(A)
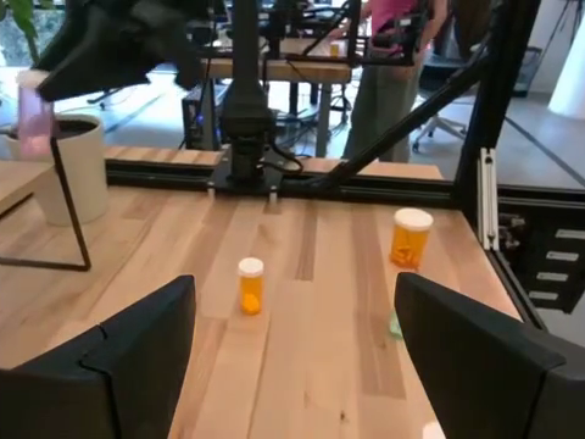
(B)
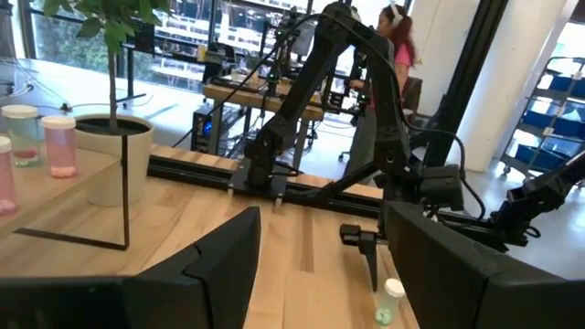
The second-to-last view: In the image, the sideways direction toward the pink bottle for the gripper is left.
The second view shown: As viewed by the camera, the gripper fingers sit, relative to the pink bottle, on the right.
